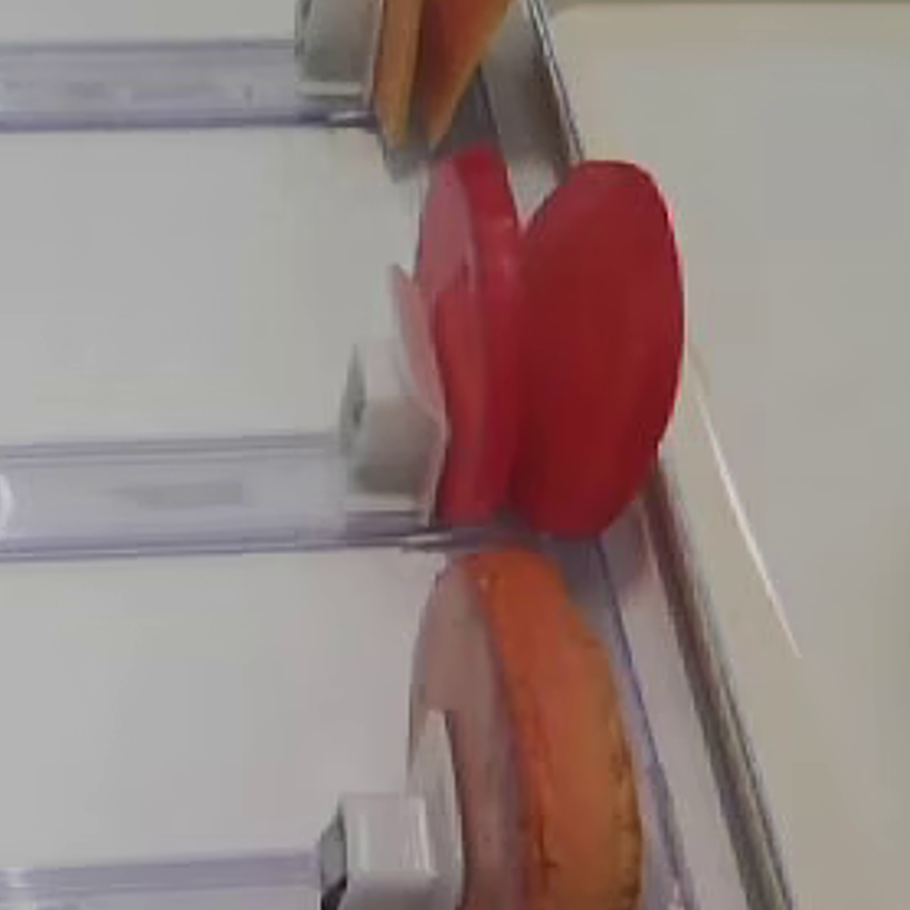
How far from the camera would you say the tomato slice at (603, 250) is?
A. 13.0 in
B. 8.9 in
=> A
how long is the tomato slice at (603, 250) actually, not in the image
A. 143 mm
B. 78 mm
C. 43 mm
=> B
